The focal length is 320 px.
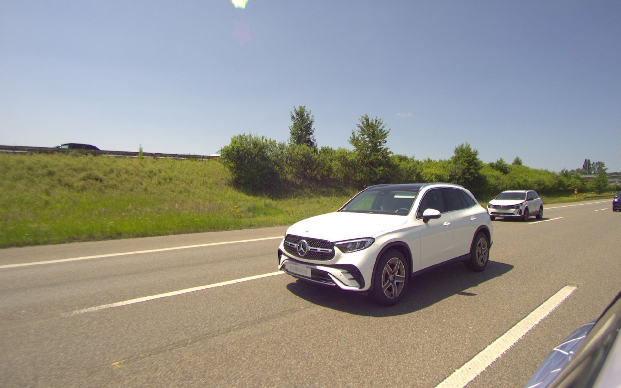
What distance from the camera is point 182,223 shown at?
40.2ft

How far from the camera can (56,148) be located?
20.6m

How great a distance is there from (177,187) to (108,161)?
531 cm

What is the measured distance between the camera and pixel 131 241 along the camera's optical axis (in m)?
9.59

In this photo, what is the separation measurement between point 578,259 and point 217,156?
85.3 feet

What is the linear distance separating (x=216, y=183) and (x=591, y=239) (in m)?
20.6

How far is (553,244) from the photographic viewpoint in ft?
29.3

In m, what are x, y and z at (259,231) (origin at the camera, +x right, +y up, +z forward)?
(-1.74, -1.49, 11.94)

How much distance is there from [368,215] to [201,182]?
19732 millimetres

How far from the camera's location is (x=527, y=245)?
881 centimetres

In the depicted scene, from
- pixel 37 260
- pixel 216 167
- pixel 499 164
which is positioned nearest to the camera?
pixel 37 260

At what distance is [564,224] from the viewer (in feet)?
47.8

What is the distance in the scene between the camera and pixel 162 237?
10464 mm

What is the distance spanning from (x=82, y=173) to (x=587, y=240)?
22745 mm

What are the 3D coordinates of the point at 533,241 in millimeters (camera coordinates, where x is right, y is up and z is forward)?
(6792, -1469, 9597)

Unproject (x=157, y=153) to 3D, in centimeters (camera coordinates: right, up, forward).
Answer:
(-1169, 279, 2513)

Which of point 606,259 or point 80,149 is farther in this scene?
point 80,149

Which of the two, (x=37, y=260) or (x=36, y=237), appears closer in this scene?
(x=37, y=260)

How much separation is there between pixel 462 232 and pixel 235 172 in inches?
827

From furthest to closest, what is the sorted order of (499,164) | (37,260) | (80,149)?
(499,164) > (80,149) > (37,260)

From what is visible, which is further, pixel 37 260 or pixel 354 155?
pixel 354 155

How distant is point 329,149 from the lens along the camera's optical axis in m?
31.8

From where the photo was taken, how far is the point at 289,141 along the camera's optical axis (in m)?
31.1
